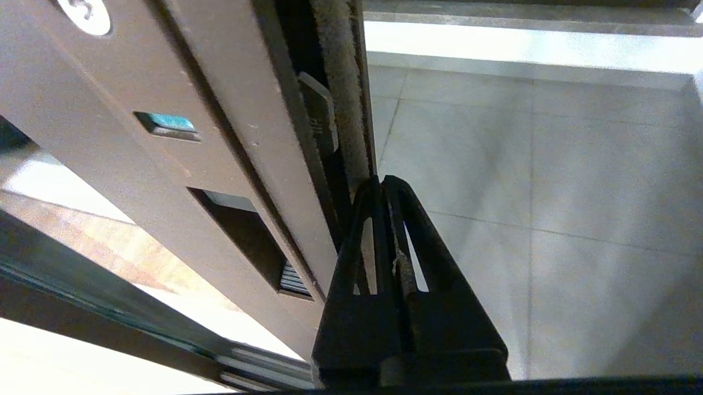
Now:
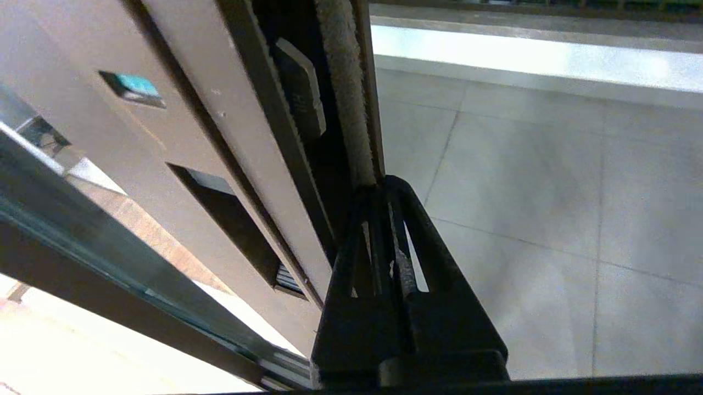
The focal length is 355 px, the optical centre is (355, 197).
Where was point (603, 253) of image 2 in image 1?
[535, 221]
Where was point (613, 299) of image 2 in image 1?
[544, 262]
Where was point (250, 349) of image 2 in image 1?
[205, 347]
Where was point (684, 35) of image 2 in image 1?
[592, 18]
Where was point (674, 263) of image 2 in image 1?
[595, 224]
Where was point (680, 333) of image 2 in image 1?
[601, 286]
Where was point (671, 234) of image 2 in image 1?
[592, 199]
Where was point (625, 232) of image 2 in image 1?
[553, 201]
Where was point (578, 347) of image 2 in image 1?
[516, 309]
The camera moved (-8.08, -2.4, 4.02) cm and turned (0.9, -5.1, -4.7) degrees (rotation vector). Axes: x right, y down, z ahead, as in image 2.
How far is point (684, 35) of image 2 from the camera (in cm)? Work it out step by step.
In image 1: (592, 18)
Lens distortion: small
Without the rotation = (592, 18) rotated by (-0.9, 5.1, 4.7) degrees = (654, 35)
Shift in x = 654 − 684 = -30 px
Pixels from centre = 654 − 355 = 299 px
Depth = (focal length × move right − pixels from centre × move ahead) / shift = (355 × (-8.08) − 299 × 4.02) / (-30) = (-2868.4 − 1201.98) / (-30) = -4070.38 / (-30) = 135.7 cm
